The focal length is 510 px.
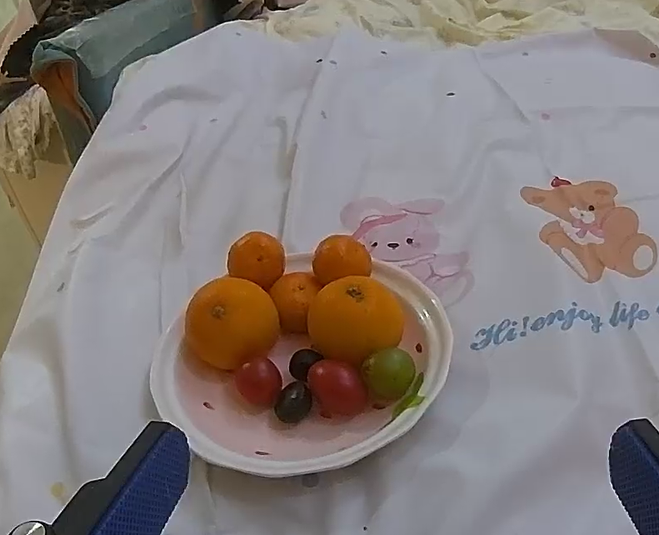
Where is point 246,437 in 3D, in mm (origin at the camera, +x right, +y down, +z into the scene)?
(-52, 102, 298)

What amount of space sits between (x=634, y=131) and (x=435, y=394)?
1.360 ft

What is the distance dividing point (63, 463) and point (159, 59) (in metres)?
0.566

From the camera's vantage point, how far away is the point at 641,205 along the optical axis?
0.391 meters

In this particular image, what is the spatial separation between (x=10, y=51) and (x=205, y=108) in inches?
17.05

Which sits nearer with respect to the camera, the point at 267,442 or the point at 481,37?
the point at 267,442

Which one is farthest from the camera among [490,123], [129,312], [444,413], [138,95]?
[138,95]

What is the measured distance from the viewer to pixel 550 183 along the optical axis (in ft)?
1.439

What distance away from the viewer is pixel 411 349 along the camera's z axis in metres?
0.333

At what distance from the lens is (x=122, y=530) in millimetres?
82

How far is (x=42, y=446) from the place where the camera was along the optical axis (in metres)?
0.290

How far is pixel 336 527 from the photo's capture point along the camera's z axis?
9.55 inches

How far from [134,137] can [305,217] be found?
259 millimetres

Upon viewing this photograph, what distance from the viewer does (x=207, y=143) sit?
1.955 feet

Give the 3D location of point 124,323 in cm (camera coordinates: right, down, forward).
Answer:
(-16.1, 4.2, 37.7)

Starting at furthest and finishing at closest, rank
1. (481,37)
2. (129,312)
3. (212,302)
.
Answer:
1. (481,37)
2. (129,312)
3. (212,302)

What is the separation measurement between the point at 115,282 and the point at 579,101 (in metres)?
0.554

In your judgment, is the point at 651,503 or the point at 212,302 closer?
the point at 651,503

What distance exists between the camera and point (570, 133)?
0.500m

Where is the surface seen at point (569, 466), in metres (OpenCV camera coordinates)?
(0.124, 0.106, 0.236)

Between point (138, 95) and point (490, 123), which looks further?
point (138, 95)

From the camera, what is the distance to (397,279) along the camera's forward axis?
37.0 cm

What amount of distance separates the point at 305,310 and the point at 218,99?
0.439 m
